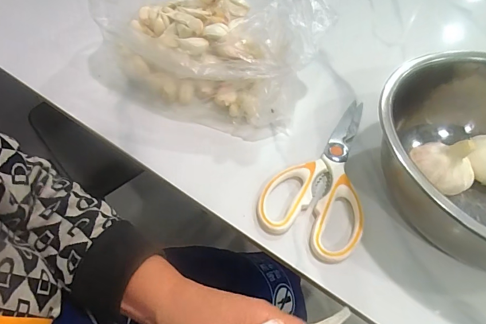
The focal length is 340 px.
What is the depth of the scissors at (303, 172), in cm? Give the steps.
Edges: (349, 106), (348, 256)
Physical size parallel to the image plane: about 15.5 cm
Size in the image = sqrt((349 - 348)^2 + (256 - 106)^2) = 150 px
Depth = focal length * physical size / size in the image = 340 * 15.5 / 150 = 35.1 cm
